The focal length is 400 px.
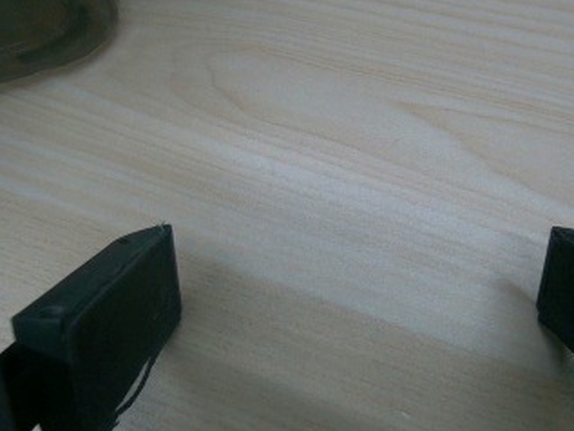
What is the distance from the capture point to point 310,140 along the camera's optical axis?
124 millimetres

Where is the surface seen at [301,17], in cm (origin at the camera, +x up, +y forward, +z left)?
(7.7, 15.2, -0.6)

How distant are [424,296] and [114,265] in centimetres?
7.1

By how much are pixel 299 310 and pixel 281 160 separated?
47 mm

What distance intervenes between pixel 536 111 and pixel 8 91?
179 mm

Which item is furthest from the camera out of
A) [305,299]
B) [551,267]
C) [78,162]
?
[78,162]

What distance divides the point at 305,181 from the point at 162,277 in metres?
0.053

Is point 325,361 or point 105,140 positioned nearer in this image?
point 325,361

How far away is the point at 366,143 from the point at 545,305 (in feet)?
0.216

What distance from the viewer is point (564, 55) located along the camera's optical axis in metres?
0.132

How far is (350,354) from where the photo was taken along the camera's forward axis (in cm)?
9.3

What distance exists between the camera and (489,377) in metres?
0.087

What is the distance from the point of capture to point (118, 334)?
6.5cm

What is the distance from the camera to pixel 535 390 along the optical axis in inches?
3.33

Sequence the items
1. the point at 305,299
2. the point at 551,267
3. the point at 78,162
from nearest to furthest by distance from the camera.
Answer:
the point at 551,267, the point at 305,299, the point at 78,162

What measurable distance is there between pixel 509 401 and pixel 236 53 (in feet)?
0.447

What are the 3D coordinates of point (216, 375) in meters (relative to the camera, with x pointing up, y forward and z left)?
(-0.037, 0.094, 0.016)

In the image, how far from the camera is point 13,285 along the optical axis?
0.359ft

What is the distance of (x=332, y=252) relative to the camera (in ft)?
0.345

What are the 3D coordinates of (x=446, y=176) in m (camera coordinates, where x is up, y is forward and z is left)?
(0.012, 0.113, -0.047)

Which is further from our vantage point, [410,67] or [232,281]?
[410,67]

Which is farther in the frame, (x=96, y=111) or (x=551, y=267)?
(x=96, y=111)

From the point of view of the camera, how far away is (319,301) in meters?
0.099
